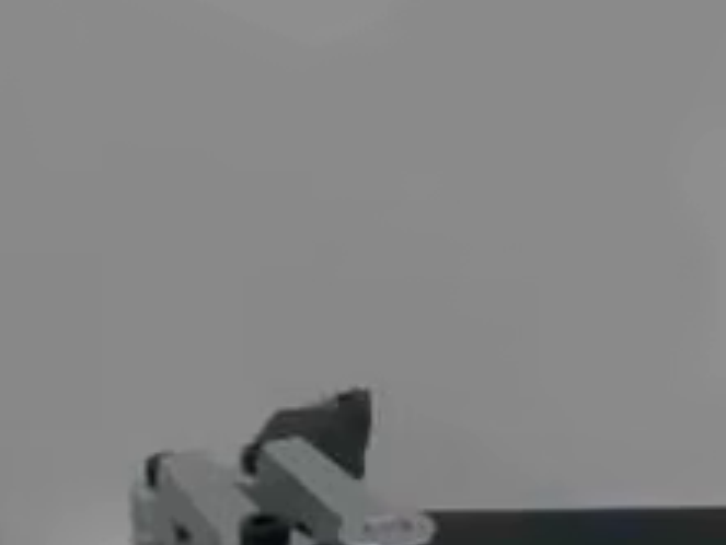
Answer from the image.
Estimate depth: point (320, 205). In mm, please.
675 millimeters
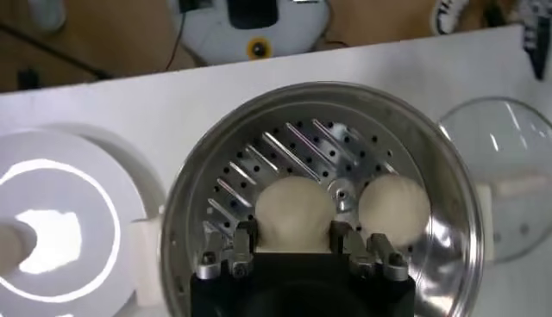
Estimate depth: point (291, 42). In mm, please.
965 millimeters
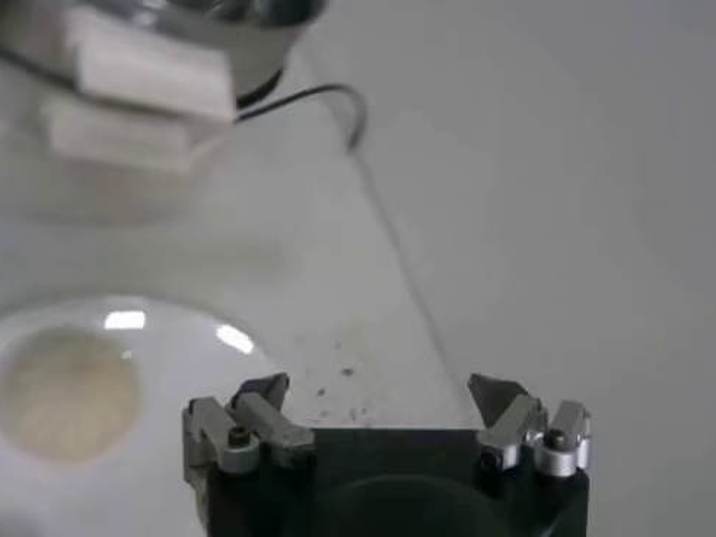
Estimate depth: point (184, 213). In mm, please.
457 millimeters
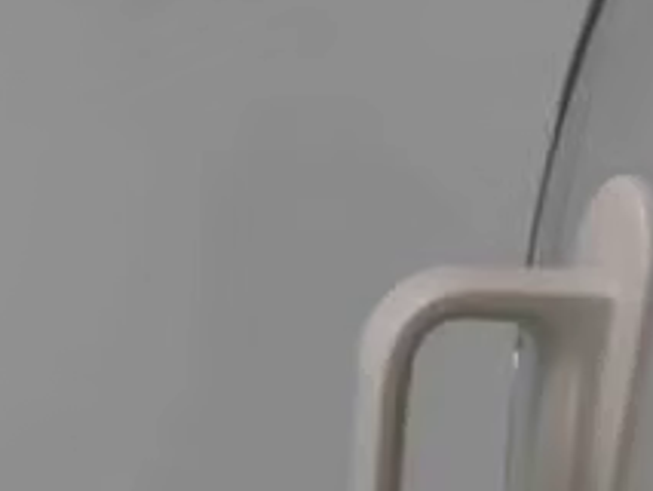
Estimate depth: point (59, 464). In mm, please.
588 millimeters
